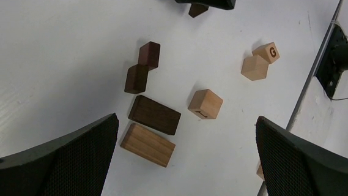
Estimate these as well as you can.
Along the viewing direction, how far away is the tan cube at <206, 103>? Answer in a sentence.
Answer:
From the viewpoint of this photo, the tan cube at <206, 103> is 0.311 m away.
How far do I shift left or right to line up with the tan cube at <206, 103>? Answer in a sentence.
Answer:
For the fingers to line up with the tan cube at <206, 103>, the hand should shift 0.019 m to the right.
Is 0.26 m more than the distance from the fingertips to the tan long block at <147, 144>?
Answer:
Yes
